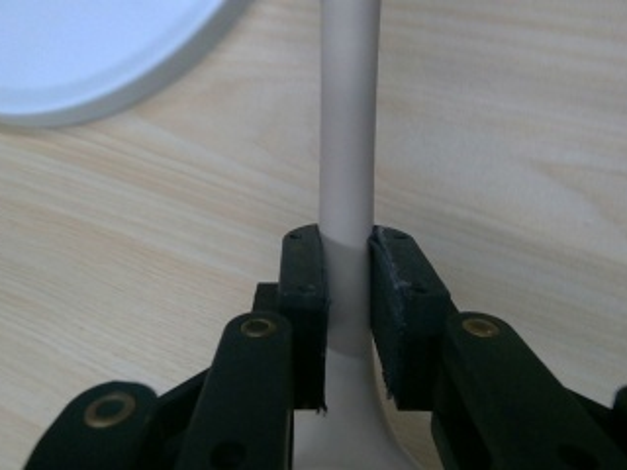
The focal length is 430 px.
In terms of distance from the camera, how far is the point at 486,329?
0.071 meters

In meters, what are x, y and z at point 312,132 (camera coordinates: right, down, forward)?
(0.000, -0.039, 0.162)

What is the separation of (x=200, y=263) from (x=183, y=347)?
0.032 metres

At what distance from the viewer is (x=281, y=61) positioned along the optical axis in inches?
6.67

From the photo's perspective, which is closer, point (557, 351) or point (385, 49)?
point (557, 351)

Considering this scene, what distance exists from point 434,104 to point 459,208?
0.129ft

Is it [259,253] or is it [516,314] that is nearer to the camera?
[516,314]

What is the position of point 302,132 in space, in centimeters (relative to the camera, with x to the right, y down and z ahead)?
(-0.4, -3.9, 16.3)

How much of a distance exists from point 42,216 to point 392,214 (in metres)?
0.148

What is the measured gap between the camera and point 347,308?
0.094 metres

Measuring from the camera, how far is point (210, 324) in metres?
0.158

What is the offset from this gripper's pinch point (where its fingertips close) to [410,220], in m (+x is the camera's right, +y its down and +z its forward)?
(0.027, -0.012, 0.037)

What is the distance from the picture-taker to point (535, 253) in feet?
0.457

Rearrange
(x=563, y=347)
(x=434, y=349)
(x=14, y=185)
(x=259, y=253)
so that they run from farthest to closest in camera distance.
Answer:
(x=14, y=185) → (x=259, y=253) → (x=563, y=347) → (x=434, y=349)

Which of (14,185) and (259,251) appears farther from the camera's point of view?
(14,185)

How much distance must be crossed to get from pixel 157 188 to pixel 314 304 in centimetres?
12.1

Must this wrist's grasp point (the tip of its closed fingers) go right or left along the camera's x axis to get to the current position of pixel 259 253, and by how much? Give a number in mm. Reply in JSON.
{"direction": "left", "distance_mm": 27}

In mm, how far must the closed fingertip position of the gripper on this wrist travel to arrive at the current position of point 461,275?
53

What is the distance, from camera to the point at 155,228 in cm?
16.9

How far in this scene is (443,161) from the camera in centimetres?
15.0

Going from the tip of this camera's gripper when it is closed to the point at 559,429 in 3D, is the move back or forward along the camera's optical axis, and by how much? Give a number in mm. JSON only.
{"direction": "back", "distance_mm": 63}

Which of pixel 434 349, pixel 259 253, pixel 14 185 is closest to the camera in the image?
pixel 434 349

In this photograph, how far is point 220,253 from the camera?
0.529 ft

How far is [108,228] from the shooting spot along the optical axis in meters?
0.173

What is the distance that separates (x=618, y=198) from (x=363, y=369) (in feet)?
0.348

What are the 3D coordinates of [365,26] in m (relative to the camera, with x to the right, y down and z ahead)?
(0.010, -0.039, 0.079)

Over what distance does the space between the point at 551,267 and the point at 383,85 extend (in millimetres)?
86
